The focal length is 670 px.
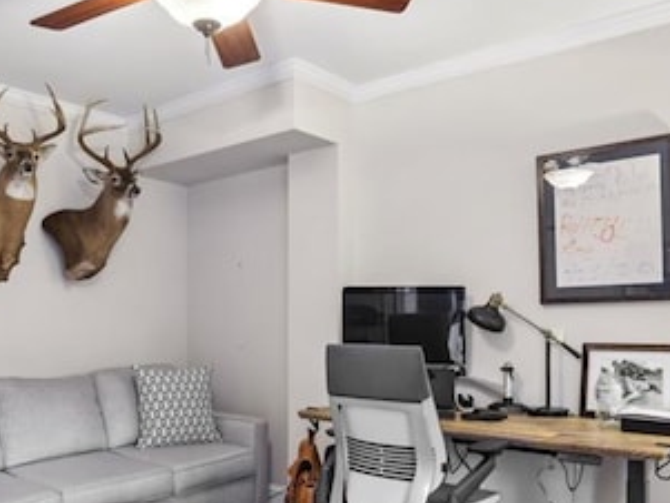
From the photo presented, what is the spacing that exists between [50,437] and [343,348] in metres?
1.99

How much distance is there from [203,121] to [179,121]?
0.75 ft

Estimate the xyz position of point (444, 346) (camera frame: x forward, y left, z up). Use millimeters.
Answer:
(3231, -519, -469)

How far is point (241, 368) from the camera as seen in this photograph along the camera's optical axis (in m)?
4.35

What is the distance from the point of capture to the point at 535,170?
10.8 feet

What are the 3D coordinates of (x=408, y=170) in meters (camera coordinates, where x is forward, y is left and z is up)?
(3.71, -0.38, 0.42)

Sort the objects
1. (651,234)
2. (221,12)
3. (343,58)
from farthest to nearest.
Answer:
1. (343,58)
2. (651,234)
3. (221,12)

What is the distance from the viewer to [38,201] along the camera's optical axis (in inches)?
156

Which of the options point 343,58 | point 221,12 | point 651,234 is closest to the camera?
point 221,12

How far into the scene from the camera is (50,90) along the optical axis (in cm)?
368

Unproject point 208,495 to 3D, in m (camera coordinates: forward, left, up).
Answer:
(3.47, 0.70, -1.34)

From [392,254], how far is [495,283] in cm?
61

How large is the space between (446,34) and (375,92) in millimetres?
665

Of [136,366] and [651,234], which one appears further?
[136,366]

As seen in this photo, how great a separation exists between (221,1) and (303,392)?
2371 millimetres

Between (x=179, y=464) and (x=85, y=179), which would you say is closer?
(x=179, y=464)

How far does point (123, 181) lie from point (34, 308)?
3.05ft

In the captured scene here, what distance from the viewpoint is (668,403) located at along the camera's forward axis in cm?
281

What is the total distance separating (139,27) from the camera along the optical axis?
10.2 ft

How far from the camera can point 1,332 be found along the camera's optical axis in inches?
144

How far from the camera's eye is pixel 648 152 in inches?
117

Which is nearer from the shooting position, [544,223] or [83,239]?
[544,223]

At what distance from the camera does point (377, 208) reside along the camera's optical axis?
3.81 meters
